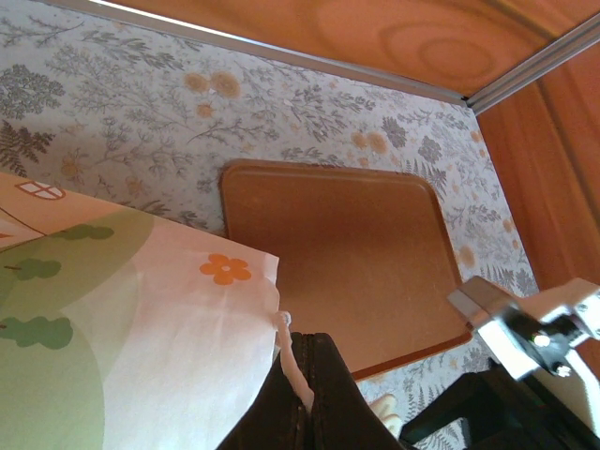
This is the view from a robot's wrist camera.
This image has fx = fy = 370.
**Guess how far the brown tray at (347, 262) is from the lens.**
~48 cm

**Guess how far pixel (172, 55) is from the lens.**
~44 cm

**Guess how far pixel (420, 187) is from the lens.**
~61 cm

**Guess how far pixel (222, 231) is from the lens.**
~40 cm

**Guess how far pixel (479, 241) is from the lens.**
~66 cm

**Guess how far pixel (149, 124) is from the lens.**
~40 cm

